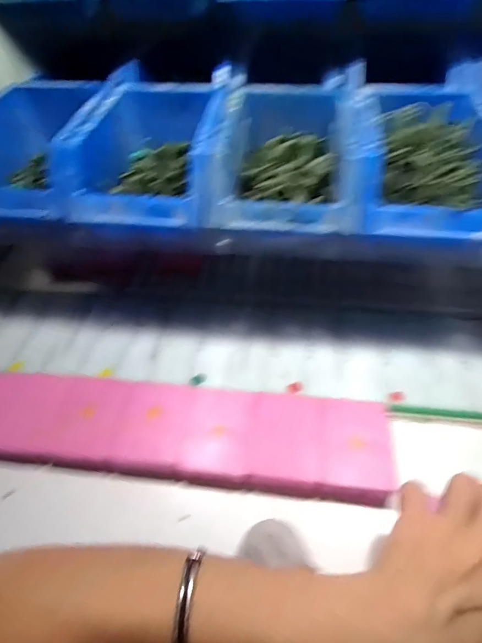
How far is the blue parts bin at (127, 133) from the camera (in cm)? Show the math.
Opposite edges: (62, 145), (214, 145)
Actual span ≈ 15.5 cm
Apparent span = 214 - 62 = 152 px
Focal length ≈ 390 px
Depth = focal length * actual span / apparent span = 390 * 15.5 / 152 = 39.8 cm
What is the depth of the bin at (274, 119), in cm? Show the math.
Opposite edges: (352, 63), (352, 231)
Actual span ≈ 15.8 cm
Apparent span = 231 - 63 = 168 px
Depth = focal length * actual span / apparent span = 390 * 15.8 / 168 = 36.7 cm
